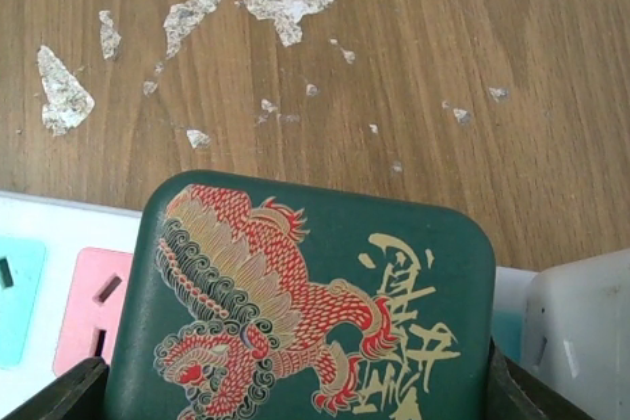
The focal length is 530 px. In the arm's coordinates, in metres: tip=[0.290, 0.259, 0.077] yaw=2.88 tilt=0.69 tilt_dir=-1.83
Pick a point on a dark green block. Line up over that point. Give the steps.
Dark green block: pixel (287, 301)
Where the gripper would land: (288, 383)
Error right in the image ≈ 0.001 m
Error up in the image ≈ 0.014 m
Image right, in the arm's axes = (cos(yaw), sin(yaw)) = (cos(2.88), sin(2.88)) = (-0.966, 0.259)
Image up, in the arm's axes = (-sin(yaw), cos(yaw)) = (-0.259, -0.966)
Move = error right × image right + error up × image up = 0.001 × (-0.966, 0.259) + 0.014 × (-0.259, -0.966) = (-0.005, -0.013) m
New position = tip + move = (0.290, 0.259) + (-0.005, -0.013) = (0.285, 0.246) m
Length of the move = √((-0.005)² + (-0.013)²) = 0.014 m
Lined up before the move (within 0.02 m)? 0.014 < 0.02, so yes
